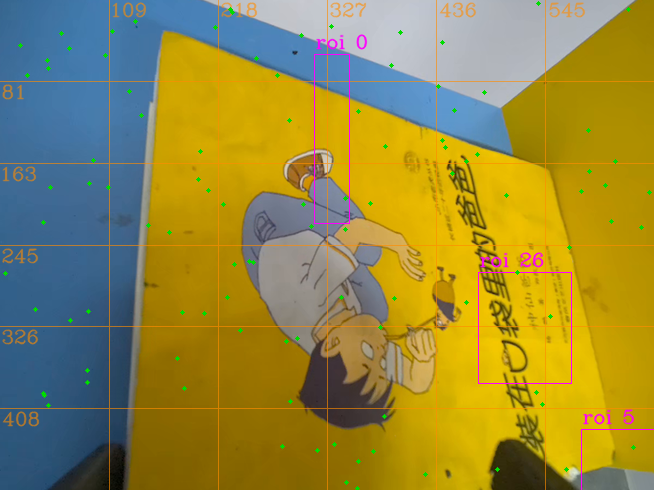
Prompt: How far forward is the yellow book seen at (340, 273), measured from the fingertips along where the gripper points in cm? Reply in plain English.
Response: 5.3 centimeters in the pointing direction.

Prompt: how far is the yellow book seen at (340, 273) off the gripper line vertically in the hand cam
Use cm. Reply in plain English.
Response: Around 2.4 centimeters up, I think.

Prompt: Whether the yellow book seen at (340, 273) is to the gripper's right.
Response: yes

